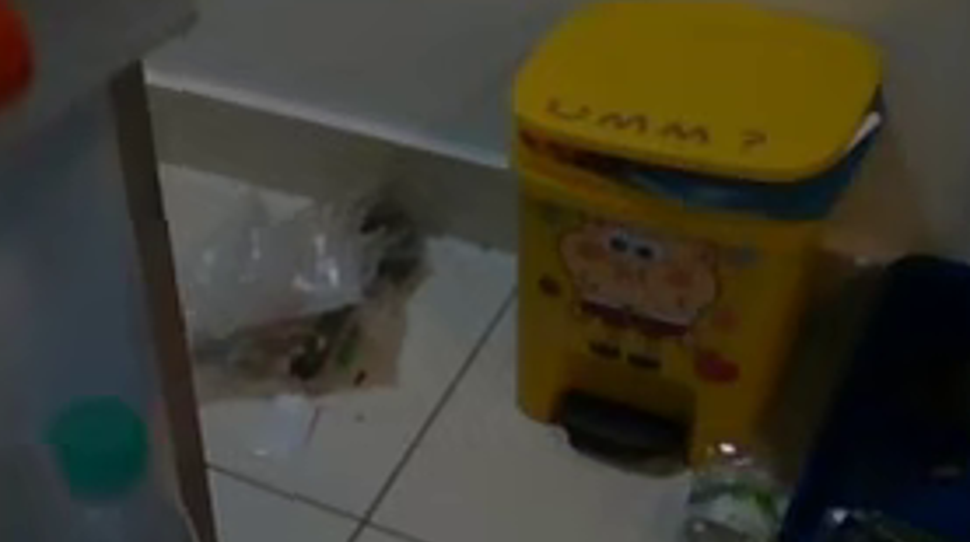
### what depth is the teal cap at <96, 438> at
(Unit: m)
approx. 0.424 meters

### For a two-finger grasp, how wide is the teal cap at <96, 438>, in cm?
approx. 2.9 centimeters

